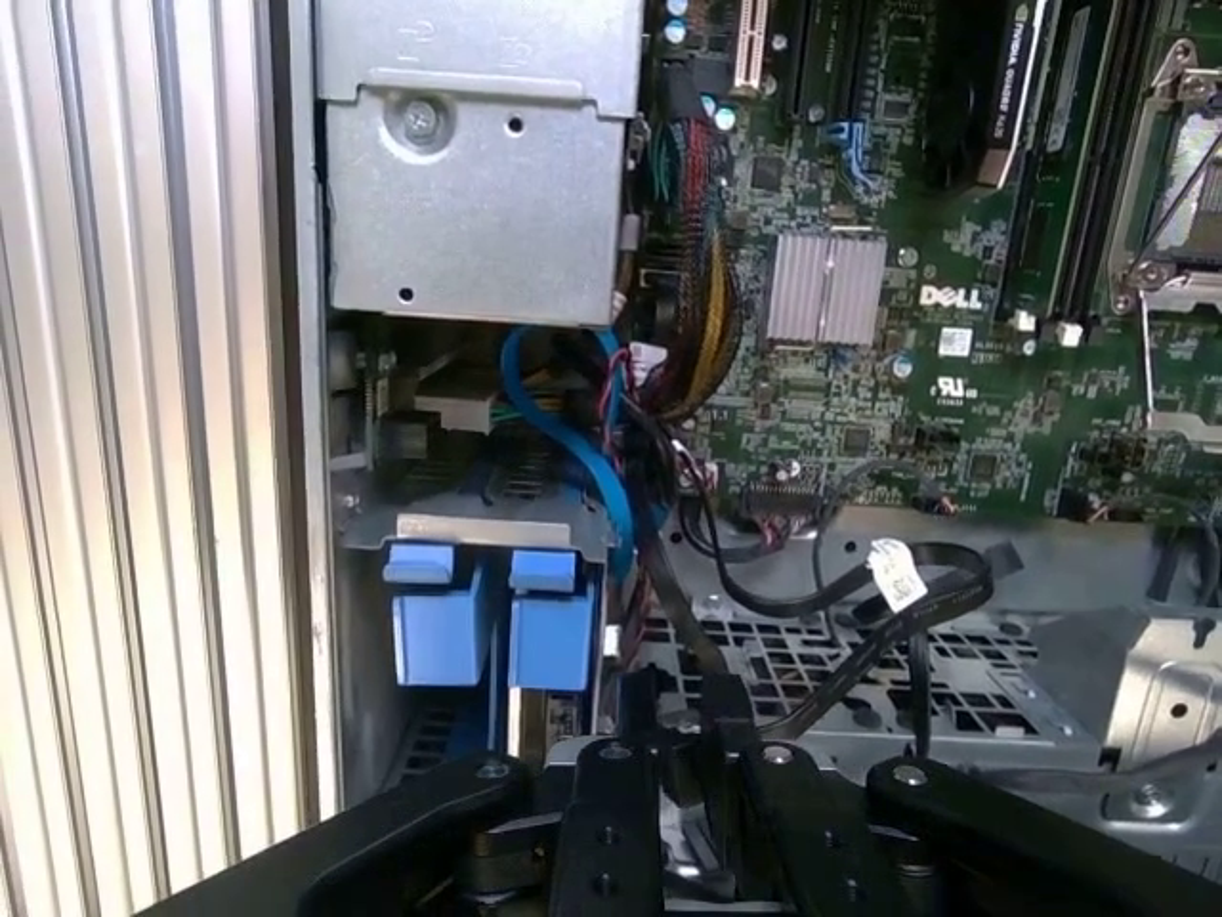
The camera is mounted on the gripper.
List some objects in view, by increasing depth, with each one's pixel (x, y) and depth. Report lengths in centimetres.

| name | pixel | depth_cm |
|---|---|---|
| multicolored wire bundle | [690, 159] | 22.3 |
| black cable | [652, 554] | 23.3 |
| black cable | [663, 478] | 25.1 |
| black cable | [1194, 759] | 25.9 |
| black cable | [919, 665] | 27.5 |
| silver heatsink | [825, 289] | 30.0 |
| green motherboard | [972, 373] | 31.7 |
| black cable | [841, 491] | 32.9 |
| black cable | [690, 514] | 33.6 |
| black cable | [844, 587] | 35.6 |
| corrugated metal panel | [151, 742] | 38.9 |

